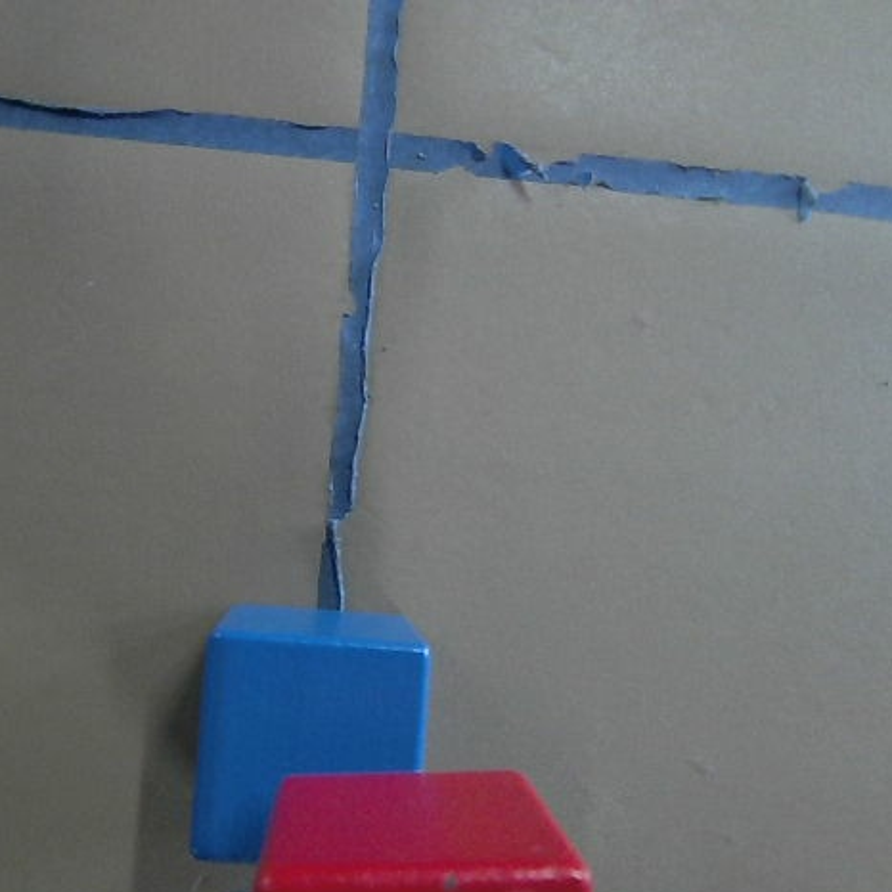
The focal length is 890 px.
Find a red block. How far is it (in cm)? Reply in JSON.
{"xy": [423, 843], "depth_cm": 14.1}
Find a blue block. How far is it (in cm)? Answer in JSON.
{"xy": [311, 735], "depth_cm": 19.9}
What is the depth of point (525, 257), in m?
0.253
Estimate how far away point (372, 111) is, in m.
0.252
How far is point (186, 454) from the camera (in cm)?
24.5
